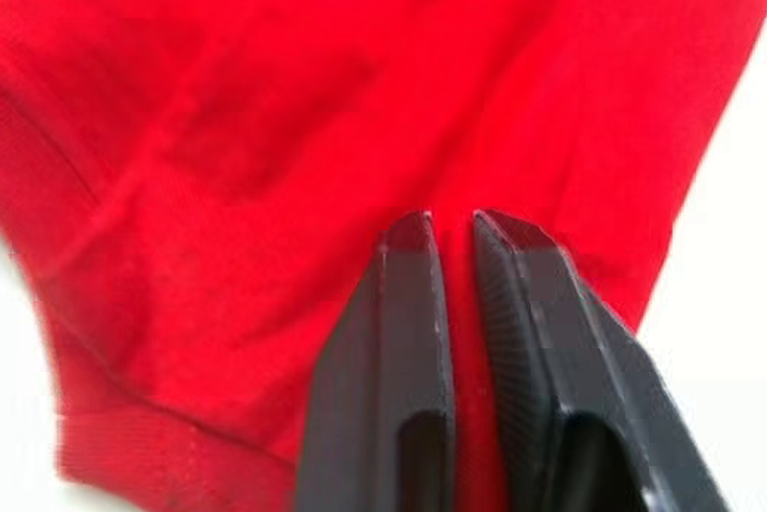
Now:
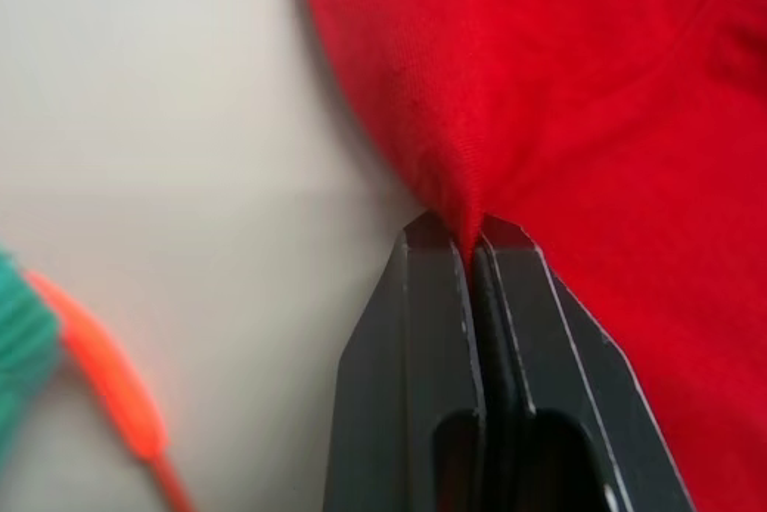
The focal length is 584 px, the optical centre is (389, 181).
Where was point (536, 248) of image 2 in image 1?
on the gripper
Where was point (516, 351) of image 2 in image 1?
on the gripper
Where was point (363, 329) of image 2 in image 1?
on the gripper
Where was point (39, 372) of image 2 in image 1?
out of view
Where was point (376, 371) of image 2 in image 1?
on the gripper
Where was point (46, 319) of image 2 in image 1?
out of view
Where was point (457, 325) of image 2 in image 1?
on the gripper
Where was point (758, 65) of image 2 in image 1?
out of view
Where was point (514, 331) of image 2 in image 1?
on the gripper
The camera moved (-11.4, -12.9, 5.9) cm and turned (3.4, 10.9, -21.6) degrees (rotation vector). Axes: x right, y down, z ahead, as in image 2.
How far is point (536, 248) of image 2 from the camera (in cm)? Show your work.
In image 1: it moves with the camera, so can't triangulate
Depth by eye ≈ 7.4 cm
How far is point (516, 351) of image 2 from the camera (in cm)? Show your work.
In image 1: it moves with the camera, so can't triangulate
Depth by eye ≈ 6.1 cm
